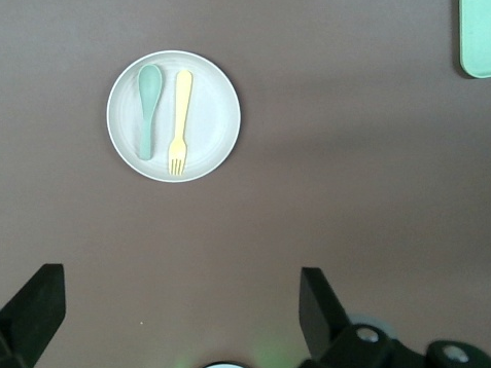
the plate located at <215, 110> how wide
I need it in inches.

Approximately 7.8 in.

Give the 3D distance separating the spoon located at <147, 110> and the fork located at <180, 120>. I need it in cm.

Approximately 5.1 cm.

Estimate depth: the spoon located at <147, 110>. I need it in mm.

Approximately 596 mm.

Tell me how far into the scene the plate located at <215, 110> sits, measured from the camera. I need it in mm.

Approximately 600 mm.

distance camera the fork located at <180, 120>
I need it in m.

Approximately 0.600 m.

